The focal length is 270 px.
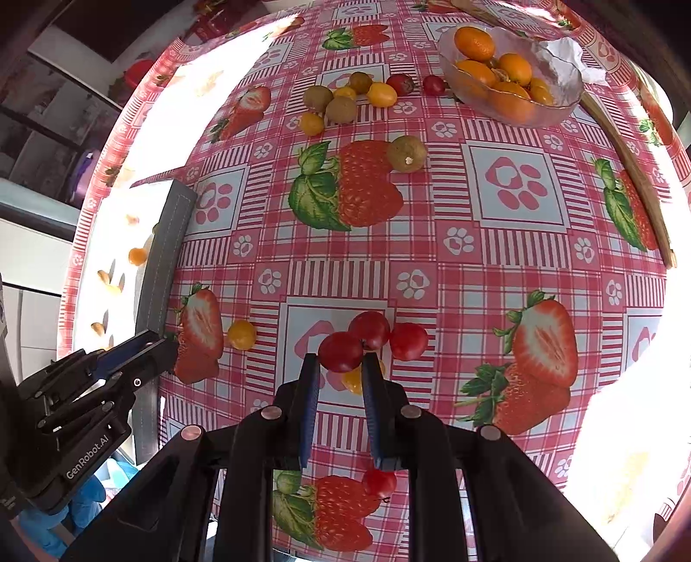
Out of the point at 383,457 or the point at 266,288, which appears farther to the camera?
the point at 266,288

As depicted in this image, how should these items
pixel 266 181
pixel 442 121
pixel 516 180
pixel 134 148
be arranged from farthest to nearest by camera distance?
pixel 134 148 → pixel 266 181 → pixel 442 121 → pixel 516 180

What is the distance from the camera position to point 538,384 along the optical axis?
0.400ft

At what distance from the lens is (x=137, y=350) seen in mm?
146

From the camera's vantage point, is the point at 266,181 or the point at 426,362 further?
the point at 266,181

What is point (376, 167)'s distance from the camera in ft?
0.573

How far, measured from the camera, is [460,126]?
16.0 centimetres

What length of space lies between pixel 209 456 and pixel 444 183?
0.626ft

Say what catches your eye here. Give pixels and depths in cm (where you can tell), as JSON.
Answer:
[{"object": "wooden stick", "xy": [626, 164]}, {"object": "single kiwi", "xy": [407, 154], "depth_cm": 14.6}, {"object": "yellow tomato", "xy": [352, 381], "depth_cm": 13.8}, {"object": "red cherry tomato", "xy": [340, 351], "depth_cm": 11.6}]

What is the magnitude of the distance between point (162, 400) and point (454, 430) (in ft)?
0.836

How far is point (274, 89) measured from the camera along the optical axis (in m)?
0.226

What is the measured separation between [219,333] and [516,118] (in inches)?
10.87

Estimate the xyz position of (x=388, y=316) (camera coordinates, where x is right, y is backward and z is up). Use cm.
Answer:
(3.0, -15.7, -1.3)

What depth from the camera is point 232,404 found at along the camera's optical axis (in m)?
0.180

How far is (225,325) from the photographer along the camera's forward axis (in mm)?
191

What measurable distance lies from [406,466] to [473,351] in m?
0.096

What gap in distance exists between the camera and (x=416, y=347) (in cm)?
13.4

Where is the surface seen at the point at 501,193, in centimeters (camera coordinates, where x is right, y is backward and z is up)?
(11.0, -14.6, 6.8)
